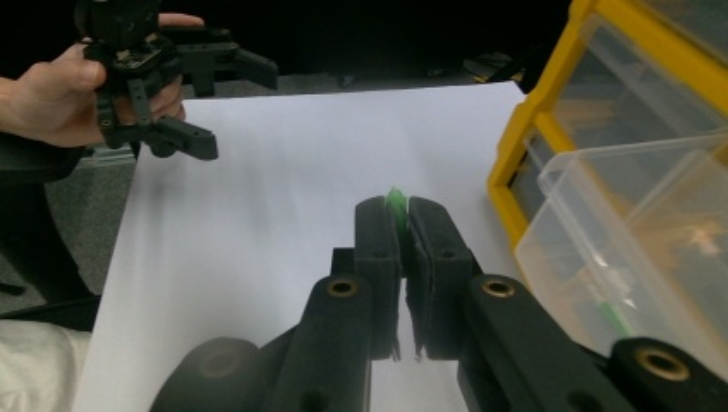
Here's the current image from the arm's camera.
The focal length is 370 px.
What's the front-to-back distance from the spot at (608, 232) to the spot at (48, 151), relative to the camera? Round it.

8 inches.

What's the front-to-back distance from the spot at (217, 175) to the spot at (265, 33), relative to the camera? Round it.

37 inches.

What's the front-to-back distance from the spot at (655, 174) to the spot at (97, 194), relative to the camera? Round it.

43 inches.

